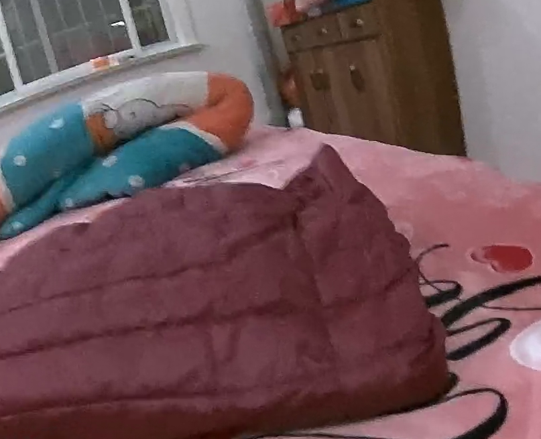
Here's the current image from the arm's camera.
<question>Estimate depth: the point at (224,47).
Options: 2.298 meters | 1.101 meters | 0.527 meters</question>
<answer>2.298 meters</answer>
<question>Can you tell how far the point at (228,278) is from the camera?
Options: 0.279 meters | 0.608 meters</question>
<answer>0.279 meters</answer>
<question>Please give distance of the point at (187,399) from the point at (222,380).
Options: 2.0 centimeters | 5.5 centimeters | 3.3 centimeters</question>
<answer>2.0 centimeters</answer>
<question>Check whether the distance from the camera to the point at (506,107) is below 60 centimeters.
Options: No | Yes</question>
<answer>No</answer>
